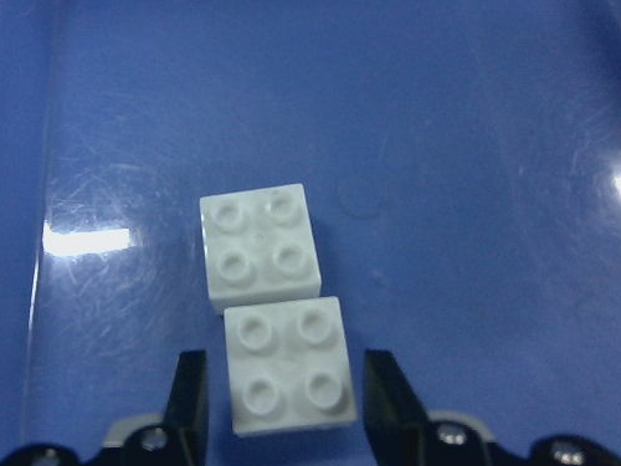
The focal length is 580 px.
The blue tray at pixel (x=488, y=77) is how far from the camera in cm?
21.1

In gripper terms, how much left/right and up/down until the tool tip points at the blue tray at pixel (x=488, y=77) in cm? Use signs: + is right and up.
[7.8, 8.8]

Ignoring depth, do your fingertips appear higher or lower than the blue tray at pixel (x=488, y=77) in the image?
lower

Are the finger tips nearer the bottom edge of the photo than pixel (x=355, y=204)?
yes

